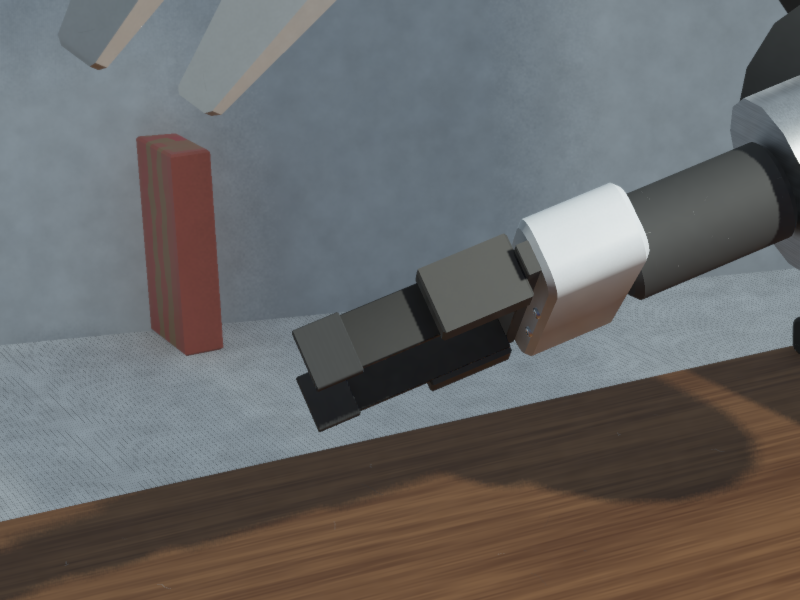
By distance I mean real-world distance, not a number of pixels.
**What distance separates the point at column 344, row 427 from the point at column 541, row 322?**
Straight line: 6.8ft.

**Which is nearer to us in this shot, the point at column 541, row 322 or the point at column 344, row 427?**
the point at column 541, row 322

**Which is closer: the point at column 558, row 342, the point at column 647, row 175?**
Going with the point at column 558, row 342.

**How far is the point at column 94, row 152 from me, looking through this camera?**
About 10.7ft from the camera.

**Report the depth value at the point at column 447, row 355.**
Somewhere near 2.9ft.

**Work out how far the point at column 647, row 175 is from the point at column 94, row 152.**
The distance is about 3.1ft.

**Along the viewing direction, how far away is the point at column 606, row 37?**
The depth is 11.0ft.

